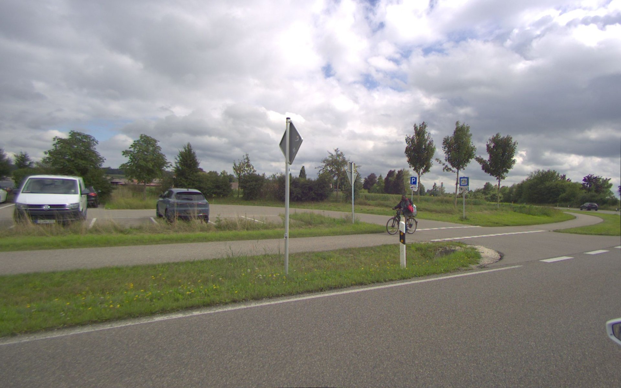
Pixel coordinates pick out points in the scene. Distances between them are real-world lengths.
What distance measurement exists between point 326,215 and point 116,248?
1187cm

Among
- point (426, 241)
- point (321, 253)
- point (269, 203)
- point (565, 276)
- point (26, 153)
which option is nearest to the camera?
point (565, 276)

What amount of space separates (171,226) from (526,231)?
1642 cm

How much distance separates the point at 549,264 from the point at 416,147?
23208 mm

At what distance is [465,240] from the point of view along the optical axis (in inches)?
465

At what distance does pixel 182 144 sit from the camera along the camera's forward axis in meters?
36.7

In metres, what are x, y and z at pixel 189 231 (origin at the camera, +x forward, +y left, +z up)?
(11.72, 4.56, -1.24)

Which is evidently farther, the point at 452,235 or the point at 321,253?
the point at 452,235

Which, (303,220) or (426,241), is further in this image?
(303,220)

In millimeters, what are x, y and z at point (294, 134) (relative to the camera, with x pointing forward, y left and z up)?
(5884, 344, 1088)

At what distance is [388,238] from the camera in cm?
1183

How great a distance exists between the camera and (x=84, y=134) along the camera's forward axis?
2551cm

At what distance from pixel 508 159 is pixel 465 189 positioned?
10.7 m

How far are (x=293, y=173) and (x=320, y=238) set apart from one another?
2306 cm

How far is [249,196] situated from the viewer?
34855 millimetres

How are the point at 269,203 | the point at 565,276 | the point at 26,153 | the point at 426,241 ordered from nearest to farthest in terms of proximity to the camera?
the point at 565,276 → the point at 426,241 → the point at 269,203 → the point at 26,153

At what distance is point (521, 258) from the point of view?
8235 millimetres

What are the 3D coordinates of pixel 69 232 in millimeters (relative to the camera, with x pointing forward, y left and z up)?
(10656, 8158, -1172)

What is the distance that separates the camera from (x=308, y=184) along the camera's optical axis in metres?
33.0

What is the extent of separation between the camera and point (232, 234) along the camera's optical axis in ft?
37.7

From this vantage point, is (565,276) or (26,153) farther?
(26,153)

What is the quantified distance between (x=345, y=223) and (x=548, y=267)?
9.21 metres

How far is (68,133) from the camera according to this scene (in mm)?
25364
